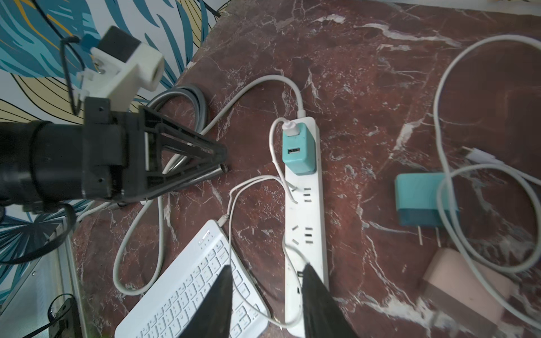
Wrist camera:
A box must be placed so both the power strip and the teal cube-shaped USB charger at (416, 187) are to its left in the image. Which one should it sit just beside, the teal cube-shaped USB charger or the power strip? Format: JSON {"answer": "the teal cube-shaped USB charger"}
If this photo were printed on thin paper and held up to a light, would the teal cube-shaped USB charger look to the right or left of the power strip when seen from the back? Format: JSON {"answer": "left"}
